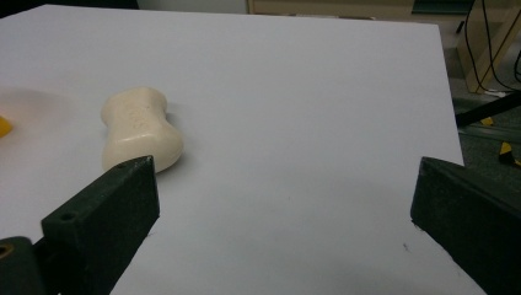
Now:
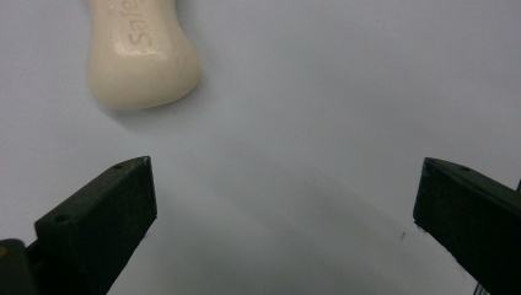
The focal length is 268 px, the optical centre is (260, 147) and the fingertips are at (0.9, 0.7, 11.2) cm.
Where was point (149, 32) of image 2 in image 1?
[146, 122]
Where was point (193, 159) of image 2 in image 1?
[184, 206]
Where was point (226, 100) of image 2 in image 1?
[207, 164]
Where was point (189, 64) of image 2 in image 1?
[174, 136]
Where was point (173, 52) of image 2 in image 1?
[162, 129]
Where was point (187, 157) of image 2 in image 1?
[178, 207]
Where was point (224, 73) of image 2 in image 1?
[204, 149]
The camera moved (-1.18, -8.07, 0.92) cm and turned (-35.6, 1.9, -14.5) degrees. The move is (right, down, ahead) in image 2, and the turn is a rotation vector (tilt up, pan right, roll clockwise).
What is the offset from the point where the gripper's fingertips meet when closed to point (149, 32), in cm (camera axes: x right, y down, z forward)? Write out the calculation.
Match in image 1: (146, 122)
Lens distortion: small
Corrected for the turn = (146, 122) rotated by (35.6, -1.9, 14.5) degrees = (131, -133)
Disparity in y = -133 - 32 = -165 px
Pixels from centre = -133 - 147 = -280 px
Depth = (focal length * move down - pixels from centre * move ahead) / disparity = (268 * (-8.07) - (-280) * 0.92) / (-165) = (-2162.76 - (-257.6)) / (-165) = -1905.16 / (-165) = 11.5 cm
Right of the camera = (x - centre x) * depth / focal length = (149 - 260) * 11.5 / 268 = -4.8 cm
Down from the camera = (y - centre y) * depth / focal length = (32 - 147) * 11.5 / 268 = -4.9 cm
Offset = (right, down, depth) - fingertips = (-4.8, -4.9, 11.5) - (0.9, 0.7, 11.2) = (-5.7, -5.6, 0.3) cm
Is that point where the fingertips would close? no
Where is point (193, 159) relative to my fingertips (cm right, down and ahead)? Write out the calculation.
Match in image 1: (184, 206)
Lens distortion: small
Corrected for the turn = (184, 206) rotated by (35.6, -1.9, 14.5) degrees = (176, 8)
Disparity in y = 8 - 159 = -151 px
Pixels from centre = 8 - 147 = -139 px
Depth = (focal length * move down - pixels from centre * move ahead) / disparity = (268 * (-8.07) - (-139) * 0.92) / (-151) = (-2162.76 - (-127.88)) / (-151) = -2034.88 / (-151) = 13.5 cm
Right of the camera = (x - centre x) * depth / focal length = (193 - 260) * 13.5 / 268 = -3.4 cm
Down from the camera = (y - centre y) * depth / focal length = (159 - 147) * 13.5 / 268 = 0.6 cm
Offset = (right, down, depth) - fingertips = (-3.4, 0.6, 13.5) - (0.9, 0.7, 11.2) = (-4.3, -0.1, 2.3) cm
Is that point where the fingertips would close? no
